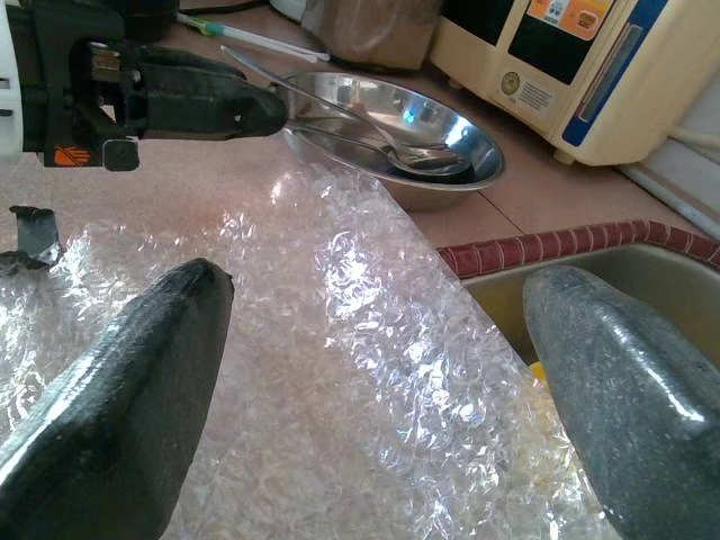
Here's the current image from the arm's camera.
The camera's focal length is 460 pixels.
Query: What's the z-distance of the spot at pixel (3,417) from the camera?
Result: Roughly 11.4cm.
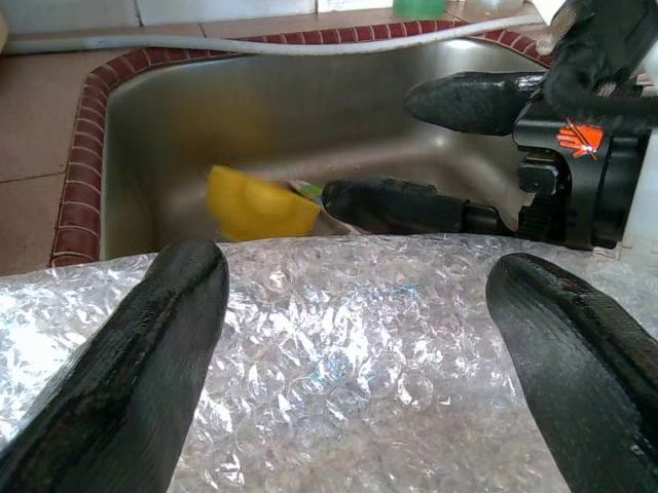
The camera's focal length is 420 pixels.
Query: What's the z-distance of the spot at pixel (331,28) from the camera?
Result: Roughly 44.9cm.
